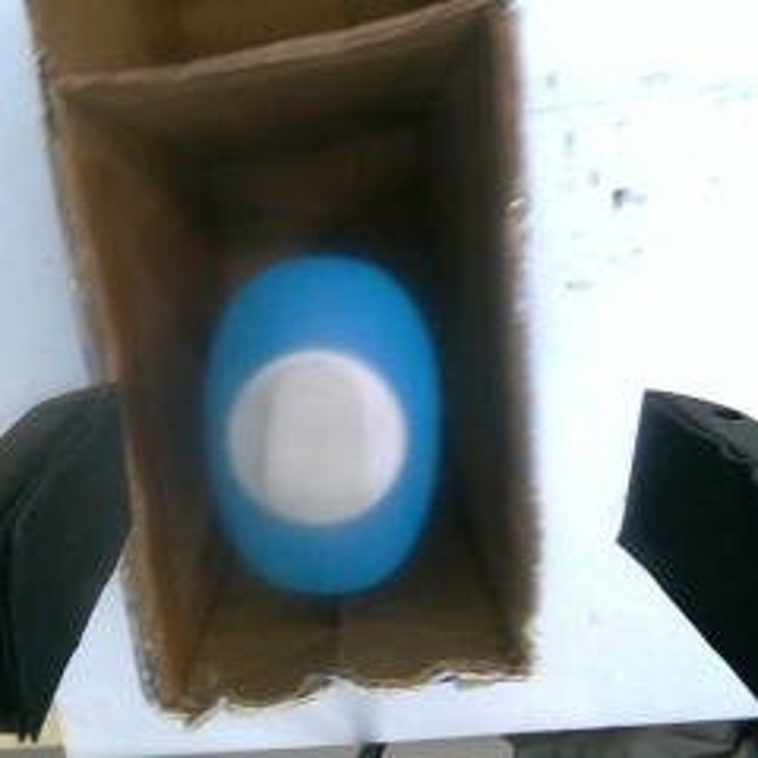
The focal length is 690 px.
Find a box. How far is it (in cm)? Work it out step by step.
Pixel: (276, 86)
Endpoints: (103, 361), (520, 308)
Size in the image = sqrt((520 - 103)^2 + (361 - 308)^2) = 420 px
Physical size: about 9.5 cm
Distance = focal length * physical size / size in the image = 690 * 9.5 / 420 = 15.6 cm
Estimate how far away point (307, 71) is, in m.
0.156
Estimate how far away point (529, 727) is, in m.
0.345
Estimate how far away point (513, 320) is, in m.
0.150
